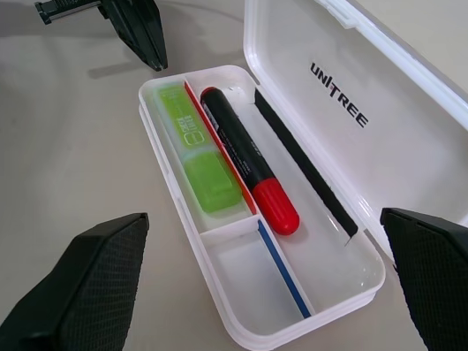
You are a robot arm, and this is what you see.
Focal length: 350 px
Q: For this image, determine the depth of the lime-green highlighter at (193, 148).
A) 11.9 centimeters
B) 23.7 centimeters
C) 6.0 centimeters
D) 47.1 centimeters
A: B
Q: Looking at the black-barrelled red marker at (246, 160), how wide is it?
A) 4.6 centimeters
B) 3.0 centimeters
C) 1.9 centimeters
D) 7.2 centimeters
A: C
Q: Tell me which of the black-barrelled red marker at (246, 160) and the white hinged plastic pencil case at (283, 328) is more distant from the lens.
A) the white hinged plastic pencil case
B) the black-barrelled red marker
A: B
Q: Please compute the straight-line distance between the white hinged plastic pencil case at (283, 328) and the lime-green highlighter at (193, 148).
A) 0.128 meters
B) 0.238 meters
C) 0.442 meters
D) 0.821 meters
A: A
